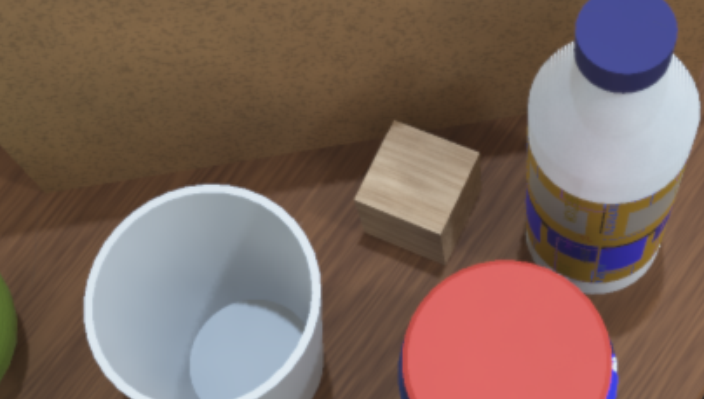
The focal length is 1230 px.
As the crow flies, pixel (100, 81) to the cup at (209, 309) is 11.1 cm.
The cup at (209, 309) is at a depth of 52.7 cm.
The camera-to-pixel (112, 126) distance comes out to 51.6 cm.
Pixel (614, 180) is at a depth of 40.7 cm.
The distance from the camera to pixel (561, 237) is 47.0 cm.
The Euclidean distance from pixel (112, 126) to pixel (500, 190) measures 17.0 cm.
